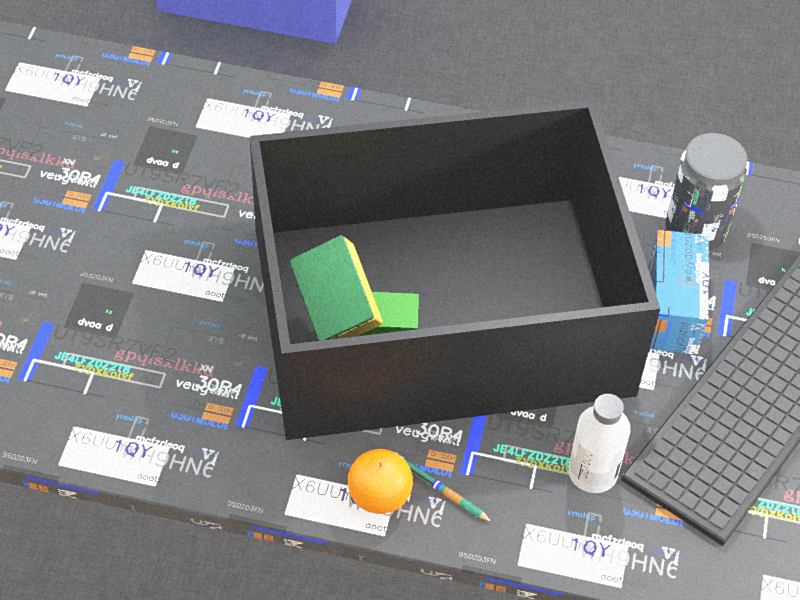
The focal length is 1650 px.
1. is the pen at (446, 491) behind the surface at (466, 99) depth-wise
No.
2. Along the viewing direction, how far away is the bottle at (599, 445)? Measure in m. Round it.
1.7 m.
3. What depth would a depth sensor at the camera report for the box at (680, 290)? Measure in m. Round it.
1.9 m.
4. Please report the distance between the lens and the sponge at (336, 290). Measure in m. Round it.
1.8 m.
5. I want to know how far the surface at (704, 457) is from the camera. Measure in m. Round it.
1.8 m.
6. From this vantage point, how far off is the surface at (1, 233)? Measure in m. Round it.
2.0 m.
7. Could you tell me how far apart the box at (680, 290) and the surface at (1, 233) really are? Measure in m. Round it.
0.8 m.
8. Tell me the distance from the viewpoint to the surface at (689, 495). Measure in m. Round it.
1.8 m.
